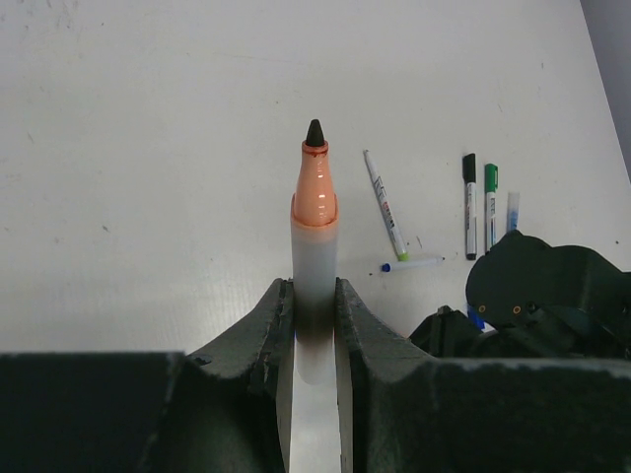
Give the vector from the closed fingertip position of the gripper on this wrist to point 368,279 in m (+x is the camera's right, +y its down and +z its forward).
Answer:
(0.055, 0.023, 0.260)

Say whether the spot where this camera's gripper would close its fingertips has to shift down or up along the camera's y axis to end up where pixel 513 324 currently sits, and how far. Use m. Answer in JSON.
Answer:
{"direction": "down", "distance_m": 0.029}

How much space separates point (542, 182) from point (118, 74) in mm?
559

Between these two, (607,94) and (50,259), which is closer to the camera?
(50,259)

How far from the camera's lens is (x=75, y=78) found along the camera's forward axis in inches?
12.89

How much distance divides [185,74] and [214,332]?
0.245 metres

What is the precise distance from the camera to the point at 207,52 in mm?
383

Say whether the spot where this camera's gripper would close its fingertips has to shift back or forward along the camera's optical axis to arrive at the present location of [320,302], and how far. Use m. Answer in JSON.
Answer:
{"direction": "back", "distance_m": 0.026}

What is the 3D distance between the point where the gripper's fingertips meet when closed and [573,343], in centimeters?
16.0

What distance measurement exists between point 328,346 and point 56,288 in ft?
0.846

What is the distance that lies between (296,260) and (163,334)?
0.245 metres

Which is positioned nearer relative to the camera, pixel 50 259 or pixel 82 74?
pixel 50 259

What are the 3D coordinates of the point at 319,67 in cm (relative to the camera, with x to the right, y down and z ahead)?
(0.5, -19.6, 43.6)

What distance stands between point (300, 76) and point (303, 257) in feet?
1.180

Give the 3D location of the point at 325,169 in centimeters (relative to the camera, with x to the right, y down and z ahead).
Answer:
(0.3, -1.9, 10.5)

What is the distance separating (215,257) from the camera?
348 mm

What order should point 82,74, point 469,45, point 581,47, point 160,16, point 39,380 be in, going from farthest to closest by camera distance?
point 581,47, point 469,45, point 160,16, point 82,74, point 39,380

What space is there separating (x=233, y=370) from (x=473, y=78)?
59.1 cm

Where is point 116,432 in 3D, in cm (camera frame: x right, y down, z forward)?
(-1.6, 1.5, 3.0)

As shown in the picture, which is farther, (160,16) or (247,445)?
(160,16)

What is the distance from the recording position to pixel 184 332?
1.069 ft

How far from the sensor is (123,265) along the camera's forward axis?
31.6 cm

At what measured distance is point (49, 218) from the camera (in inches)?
11.83

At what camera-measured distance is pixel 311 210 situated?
0.106m

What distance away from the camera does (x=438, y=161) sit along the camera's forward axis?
48.3 cm

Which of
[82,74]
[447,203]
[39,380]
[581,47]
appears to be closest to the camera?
[39,380]

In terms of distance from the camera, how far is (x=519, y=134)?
22.06 inches
